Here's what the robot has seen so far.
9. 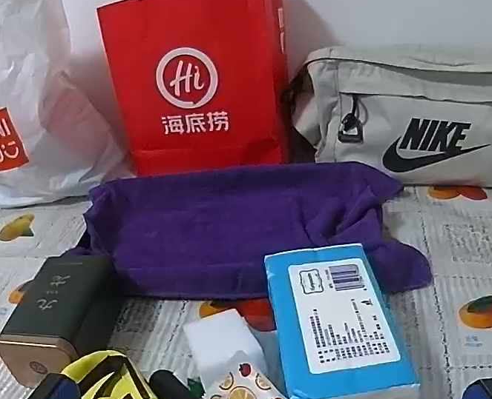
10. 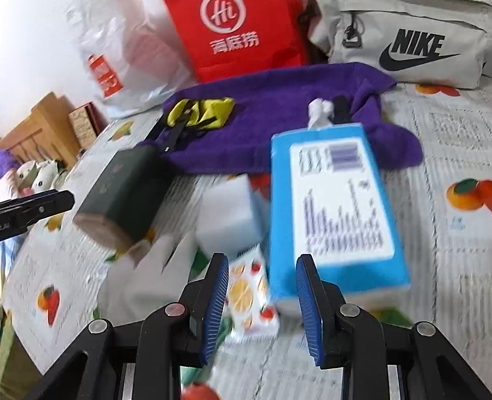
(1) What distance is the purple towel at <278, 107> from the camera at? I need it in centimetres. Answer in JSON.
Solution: {"result_cm": 37.5}
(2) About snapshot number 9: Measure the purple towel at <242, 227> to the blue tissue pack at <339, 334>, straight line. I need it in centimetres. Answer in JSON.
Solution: {"result_cm": 25.1}
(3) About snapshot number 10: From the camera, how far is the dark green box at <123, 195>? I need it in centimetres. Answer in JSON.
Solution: {"result_cm": 25.9}
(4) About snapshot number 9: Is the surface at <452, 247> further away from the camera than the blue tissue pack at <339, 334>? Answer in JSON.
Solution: {"result": true}
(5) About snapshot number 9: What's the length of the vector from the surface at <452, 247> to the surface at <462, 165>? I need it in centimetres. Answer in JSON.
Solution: {"result_cm": 14.0}
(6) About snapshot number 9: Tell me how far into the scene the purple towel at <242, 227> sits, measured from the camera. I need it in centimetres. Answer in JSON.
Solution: {"result_cm": 54.3}
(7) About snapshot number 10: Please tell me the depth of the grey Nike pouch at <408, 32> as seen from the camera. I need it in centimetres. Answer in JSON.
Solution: {"result_cm": 27.2}
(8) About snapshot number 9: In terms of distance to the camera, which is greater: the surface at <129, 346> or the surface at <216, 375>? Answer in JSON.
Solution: {"result": "surface at <129, 346>"}
